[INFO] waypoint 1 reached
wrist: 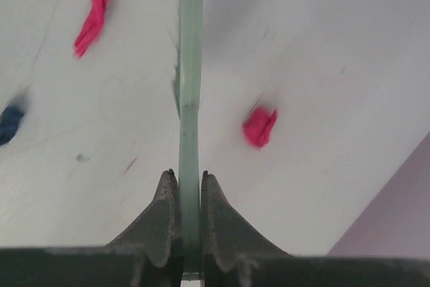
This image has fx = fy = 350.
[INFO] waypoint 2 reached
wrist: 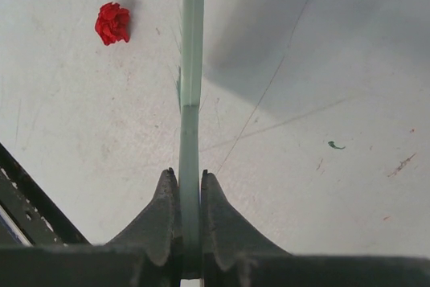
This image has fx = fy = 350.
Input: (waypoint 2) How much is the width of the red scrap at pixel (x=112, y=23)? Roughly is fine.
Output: ~3 centimeters
